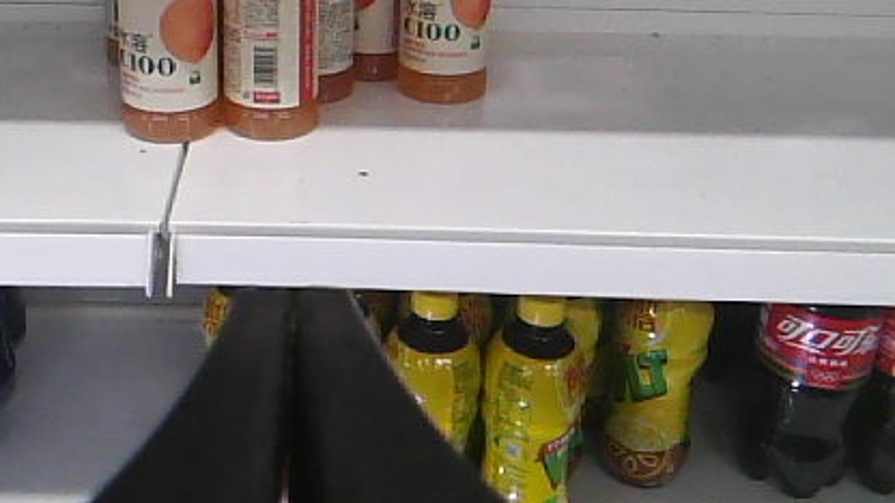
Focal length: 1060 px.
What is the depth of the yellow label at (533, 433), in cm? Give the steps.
Actual size ≈ 5.5 cm
Edges: (485, 428), (571, 437)
Size in the image = √((571 - 485)² + (437 - 428)²) = 86 px
Distance from the camera = focal length × actual size / size in the image = 1060 × 5.5 / 86 = 67.8 cm
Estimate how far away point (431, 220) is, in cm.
59.7
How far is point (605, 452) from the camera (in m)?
0.817
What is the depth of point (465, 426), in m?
0.721
